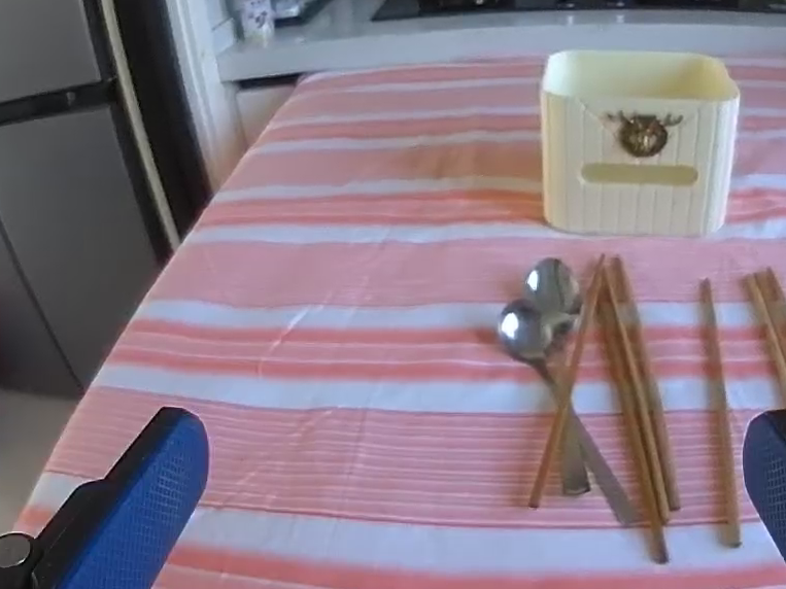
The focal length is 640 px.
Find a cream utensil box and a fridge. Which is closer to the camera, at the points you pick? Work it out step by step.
Cream utensil box: at (636, 129), depth ≈ 48.3 cm
Fridge: at (18, 82), depth ≈ 92.6 cm
Compare the depths: 48.3 < 92.6
Closer to the camera: cream utensil box
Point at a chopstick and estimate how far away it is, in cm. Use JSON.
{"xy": [711, 320], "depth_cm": 43.4}
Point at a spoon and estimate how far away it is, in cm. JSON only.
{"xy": [527, 334], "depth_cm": 42.1}
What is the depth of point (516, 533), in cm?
30.7
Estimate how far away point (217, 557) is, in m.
0.294
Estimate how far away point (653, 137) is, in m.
0.484
